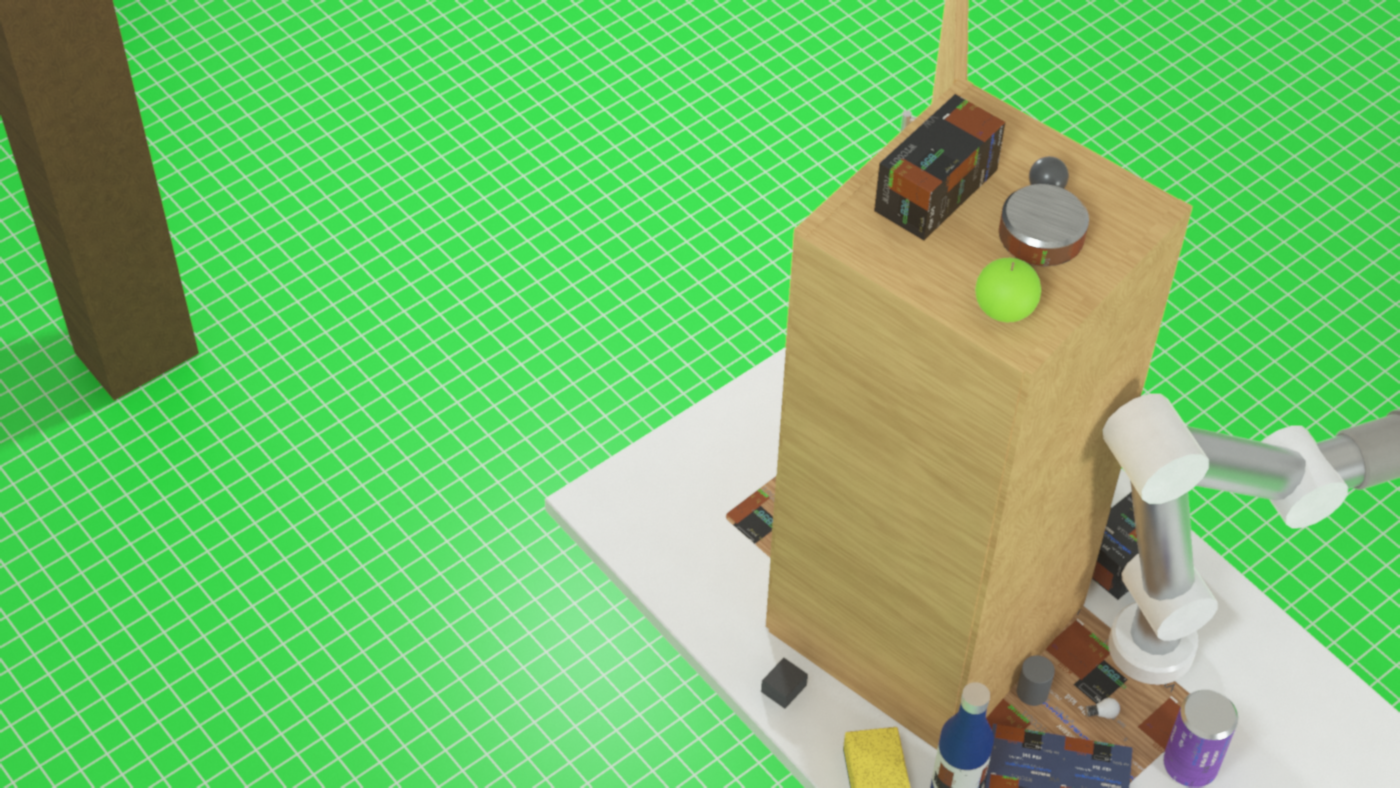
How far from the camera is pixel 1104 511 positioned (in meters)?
2.677

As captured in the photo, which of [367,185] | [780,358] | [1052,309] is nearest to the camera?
[1052,309]

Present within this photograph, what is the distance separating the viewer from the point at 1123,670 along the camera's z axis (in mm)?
2787

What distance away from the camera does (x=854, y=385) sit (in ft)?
7.718

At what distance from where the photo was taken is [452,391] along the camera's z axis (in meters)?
3.905

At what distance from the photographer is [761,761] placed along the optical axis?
3.471 m

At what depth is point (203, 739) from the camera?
136.95 inches

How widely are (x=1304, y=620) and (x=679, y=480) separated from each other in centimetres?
122.9

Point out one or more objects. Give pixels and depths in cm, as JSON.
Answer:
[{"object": "box", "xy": [939, 166], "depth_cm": 221.7}]

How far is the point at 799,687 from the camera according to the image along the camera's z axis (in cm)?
275.3

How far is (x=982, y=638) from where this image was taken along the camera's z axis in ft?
8.305

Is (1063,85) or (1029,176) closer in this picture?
(1029,176)

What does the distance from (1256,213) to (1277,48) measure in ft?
1.489

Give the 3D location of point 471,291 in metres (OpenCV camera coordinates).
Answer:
(-0.405, -0.182, 4.046)

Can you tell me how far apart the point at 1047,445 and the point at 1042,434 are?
4.0cm

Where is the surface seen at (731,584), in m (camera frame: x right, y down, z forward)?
(0.039, 0.239, 2.864)

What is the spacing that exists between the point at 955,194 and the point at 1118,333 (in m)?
0.228
